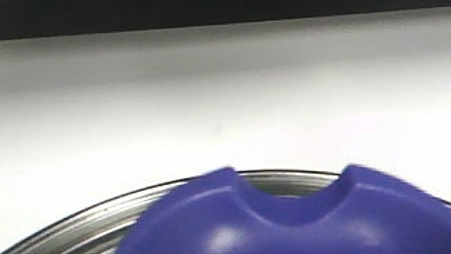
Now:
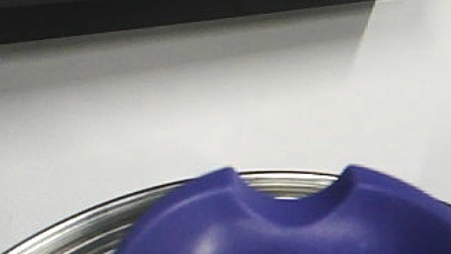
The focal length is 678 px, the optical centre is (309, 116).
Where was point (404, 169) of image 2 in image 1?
out of view
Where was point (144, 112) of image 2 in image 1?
out of view
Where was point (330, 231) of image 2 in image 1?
moved
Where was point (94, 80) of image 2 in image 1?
out of view
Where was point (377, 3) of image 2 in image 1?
out of view
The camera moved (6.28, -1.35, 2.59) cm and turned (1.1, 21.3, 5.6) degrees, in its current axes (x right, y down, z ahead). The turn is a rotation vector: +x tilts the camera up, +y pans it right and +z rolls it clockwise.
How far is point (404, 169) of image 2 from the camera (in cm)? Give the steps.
In image 1: out of view, so can't triangulate
Depth by eye ≈ 58.3 cm
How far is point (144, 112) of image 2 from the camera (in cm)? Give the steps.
In image 1: out of view, so can't triangulate
Depth by eye ≈ 39.3 cm
